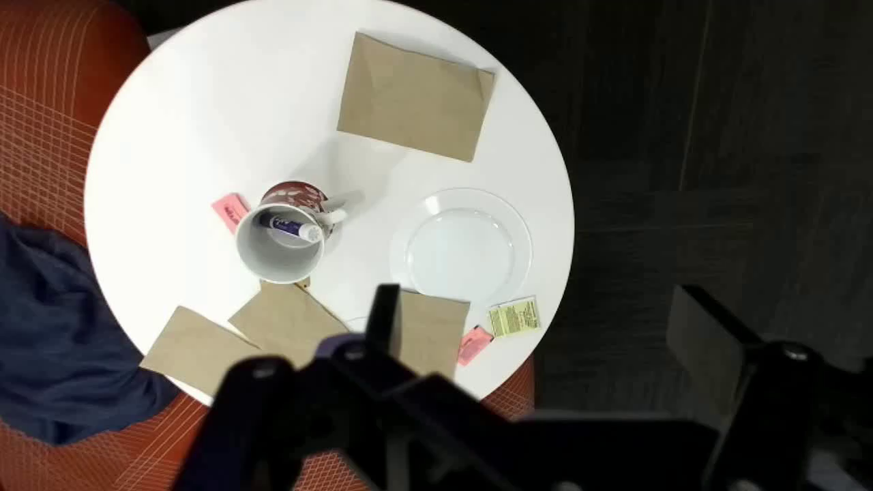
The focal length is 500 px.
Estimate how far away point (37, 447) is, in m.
1.108
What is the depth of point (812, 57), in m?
1.424
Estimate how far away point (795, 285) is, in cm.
171.6
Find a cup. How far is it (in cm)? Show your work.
Pixel: (280, 256)
Endpoints: (258, 276), (313, 185)
Size in pixels = √((313 - 258)² + (276 - 185)²) = 106 px
Physical size ≈ 12.7 cm
Depth = focal length · physical size / size in pixels = 500 · 12.7 / 106 = 59.9 cm
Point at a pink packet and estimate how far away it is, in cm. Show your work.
Pixel: (477, 338)
Endpoints: (458, 358), (485, 331)
Size in pixels = √((485 - 458)² + (358 - 331)²) = 38 px
Physical size ≈ 5.8 cm
Depth = focal length · physical size / size in pixels = 500 · 5.8 / 38 = 76.3 cm
